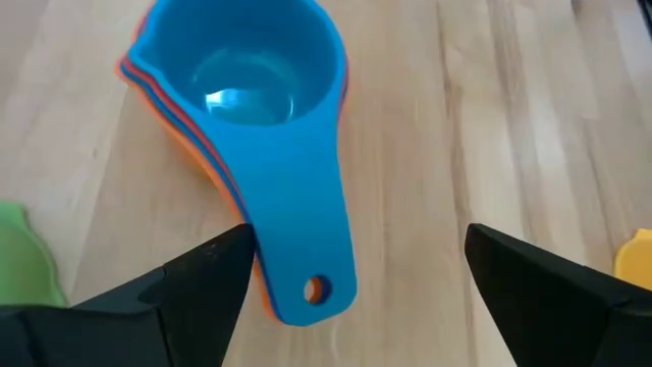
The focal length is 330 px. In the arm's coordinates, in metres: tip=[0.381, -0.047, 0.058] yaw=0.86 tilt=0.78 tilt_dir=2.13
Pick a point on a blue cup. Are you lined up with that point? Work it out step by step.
Blue cup: pixel (242, 59)
Going straight down, the gripper lands at: (350, 249)
Gap right in the image ≈ -0.044 m
Gap up in the image ≈ 0.088 m
Image right, in the arm's axes = (cos(yaw), sin(yaw)) = (cos(0.86), sin(0.86)) = (0.652, 0.758)
Image up, in the arm's axes = (-sin(yaw), cos(yaw)) = (-0.758, 0.652)
Move = gap right * image right + gap up * image up = -0.044 * (0.652, 0.758) + 0.088 * (-0.758, 0.652) = (-0.095, 0.024) m
New position = tip + move = (0.381, -0.047) + (-0.095, 0.024) = (0.286, -0.023) m
Distance to move = sqrt((-0.095)^2 + 0.024^2) = 0.098 m
Lined up (within 0.02 m)? 0.098 >= 0.02, so no
